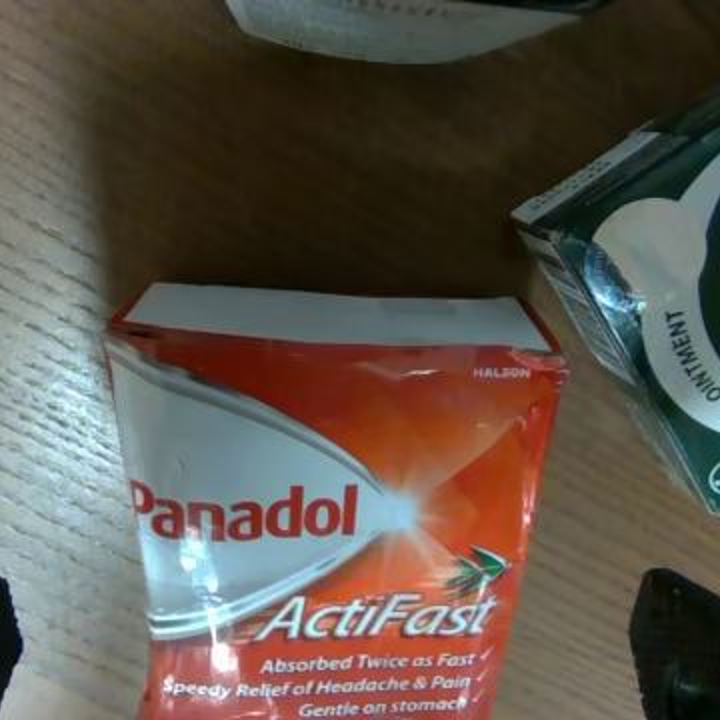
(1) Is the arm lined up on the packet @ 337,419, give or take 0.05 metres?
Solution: Yep.
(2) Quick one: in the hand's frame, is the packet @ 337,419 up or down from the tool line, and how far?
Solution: Up 0.022 metres.
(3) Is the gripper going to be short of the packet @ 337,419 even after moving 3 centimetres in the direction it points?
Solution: Nope.
